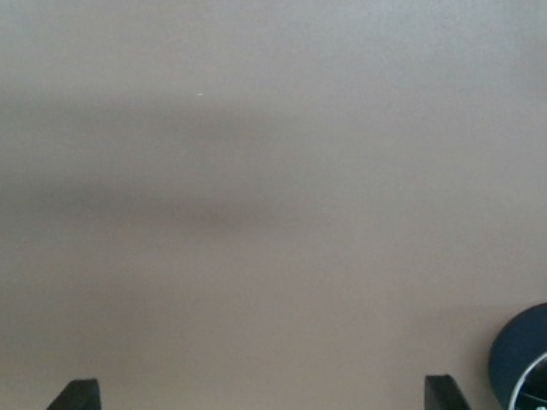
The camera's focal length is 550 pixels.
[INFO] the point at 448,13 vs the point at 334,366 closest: point at 448,13
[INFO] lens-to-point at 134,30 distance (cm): 55.1
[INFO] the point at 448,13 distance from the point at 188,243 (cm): 36.3
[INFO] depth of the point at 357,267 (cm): 60.9
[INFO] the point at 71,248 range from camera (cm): 62.5
